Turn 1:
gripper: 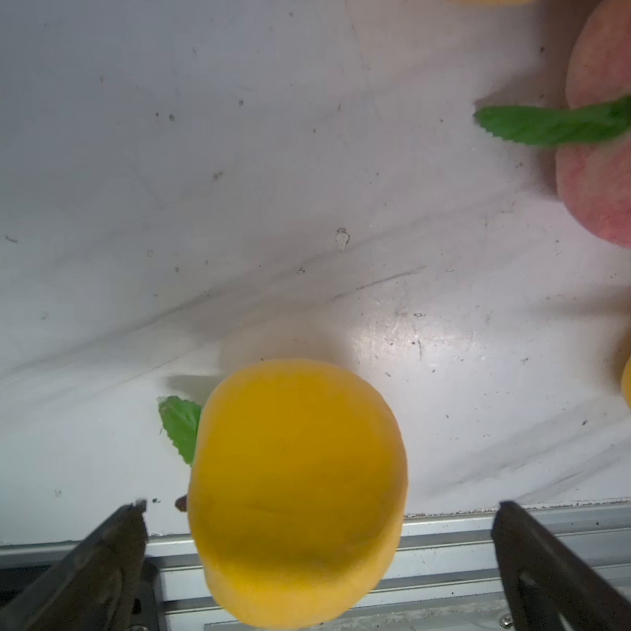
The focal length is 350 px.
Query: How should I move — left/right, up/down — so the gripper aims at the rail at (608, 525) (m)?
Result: To aim the arm at the rail at (608, 525), jog it 0.179 metres right and 0.113 metres down.
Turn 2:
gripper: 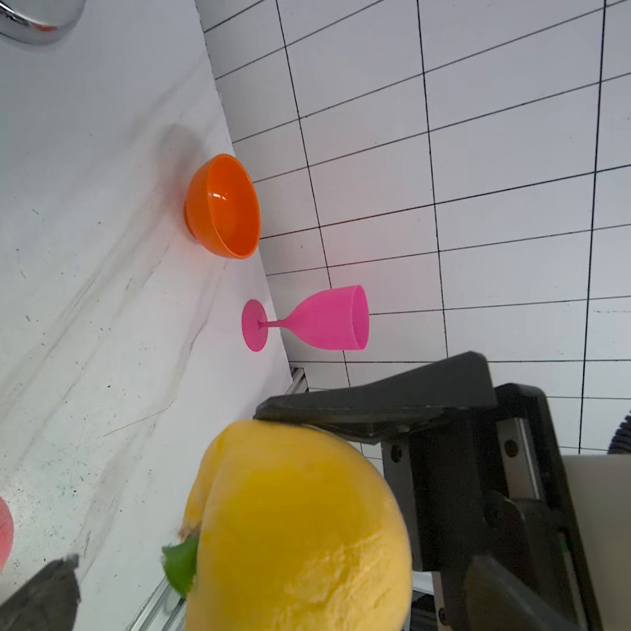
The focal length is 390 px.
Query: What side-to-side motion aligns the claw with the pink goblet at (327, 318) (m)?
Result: Taken left-right from the claw, the pink goblet at (327, 318) is located 0.084 metres right.
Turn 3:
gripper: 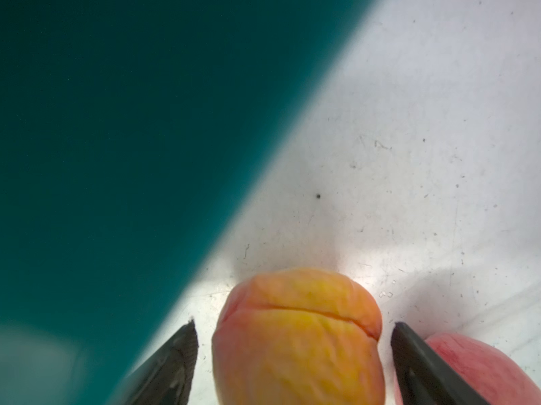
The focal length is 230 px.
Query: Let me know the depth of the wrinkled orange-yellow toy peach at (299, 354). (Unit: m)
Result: The distance from the camera to the wrinkled orange-yellow toy peach at (299, 354) is 0.072 metres.
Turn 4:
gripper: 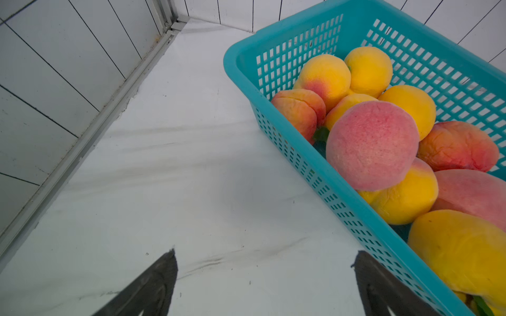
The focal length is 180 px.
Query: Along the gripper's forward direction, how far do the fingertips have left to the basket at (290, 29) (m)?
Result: Counting only the direction the gripper points, the basket at (290, 29) is ahead of the jaw tips by 0.202 metres.
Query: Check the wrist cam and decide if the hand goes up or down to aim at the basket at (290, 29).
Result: In image space, the end effector points at the basket at (290, 29) after moving up.
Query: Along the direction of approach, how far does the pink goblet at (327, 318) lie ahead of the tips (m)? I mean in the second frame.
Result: The approach-axis offset between the TCP and the pink goblet at (327, 318) is 0.406 metres.
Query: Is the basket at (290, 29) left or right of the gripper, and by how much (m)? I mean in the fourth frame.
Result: Lining my fingers up with the basket at (290, 29) takes a sideways move of 0.035 metres right.
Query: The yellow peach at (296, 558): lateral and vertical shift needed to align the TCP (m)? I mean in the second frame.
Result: Along its own axes, the gripper should go toward the yellow peach at (296, 558) by 0.008 metres right and 0.004 metres up.
